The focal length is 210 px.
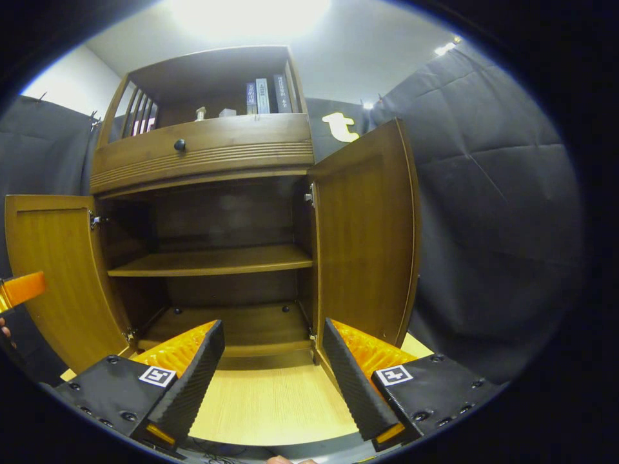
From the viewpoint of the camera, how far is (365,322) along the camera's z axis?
24.6 cm

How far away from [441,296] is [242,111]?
4.224 feet

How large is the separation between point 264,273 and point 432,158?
0.93 metres

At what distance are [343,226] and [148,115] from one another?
2.950 feet

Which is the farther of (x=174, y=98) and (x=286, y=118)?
(x=174, y=98)

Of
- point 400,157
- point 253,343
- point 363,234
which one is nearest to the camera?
point 400,157

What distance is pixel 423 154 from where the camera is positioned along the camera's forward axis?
2.651ft

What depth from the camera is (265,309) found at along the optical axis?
718 mm

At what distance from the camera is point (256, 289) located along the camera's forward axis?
76.8 cm

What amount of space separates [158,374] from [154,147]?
0.48 meters

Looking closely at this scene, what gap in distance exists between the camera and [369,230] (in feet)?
0.79

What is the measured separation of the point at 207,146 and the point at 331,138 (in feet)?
2.88

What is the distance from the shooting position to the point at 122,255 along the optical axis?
0.40 m

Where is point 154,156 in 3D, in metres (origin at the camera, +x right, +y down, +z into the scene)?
(-0.323, -0.193, 0.323)

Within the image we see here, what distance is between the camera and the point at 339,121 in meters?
1.09

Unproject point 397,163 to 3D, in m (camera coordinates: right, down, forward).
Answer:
(0.086, -0.073, 0.175)

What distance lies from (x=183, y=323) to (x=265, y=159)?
63.8cm

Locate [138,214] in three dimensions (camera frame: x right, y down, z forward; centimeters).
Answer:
(-56.1, -7.4, 51.4)

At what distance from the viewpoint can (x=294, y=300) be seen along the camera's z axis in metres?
0.81

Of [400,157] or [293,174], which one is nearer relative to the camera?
[400,157]

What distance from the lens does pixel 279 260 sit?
46.2cm

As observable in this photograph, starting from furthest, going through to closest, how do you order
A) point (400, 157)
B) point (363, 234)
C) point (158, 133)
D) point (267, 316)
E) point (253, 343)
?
point (267, 316) → point (253, 343) → point (158, 133) → point (363, 234) → point (400, 157)

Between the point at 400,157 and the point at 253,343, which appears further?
the point at 253,343
